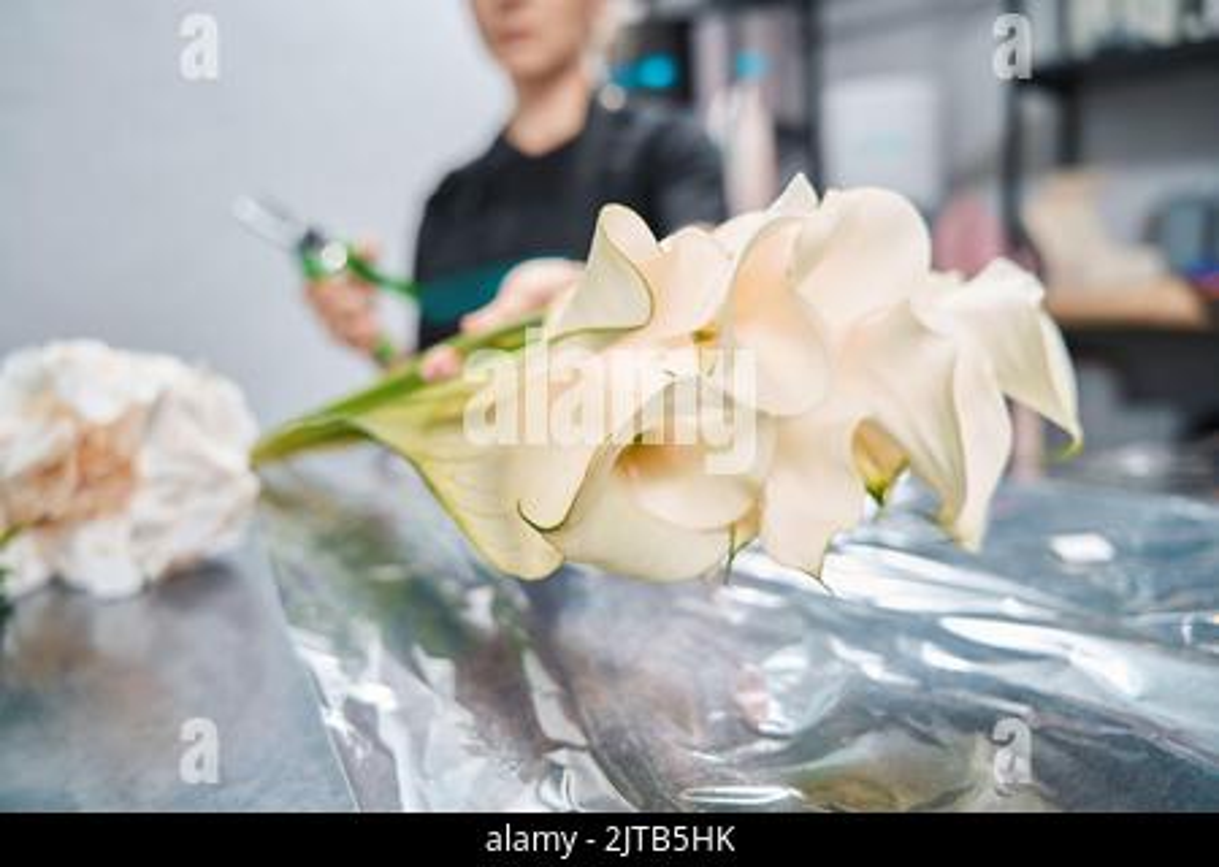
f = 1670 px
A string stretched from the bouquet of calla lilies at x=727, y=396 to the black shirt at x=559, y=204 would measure 978 mm.
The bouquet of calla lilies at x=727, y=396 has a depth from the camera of 775 mm.
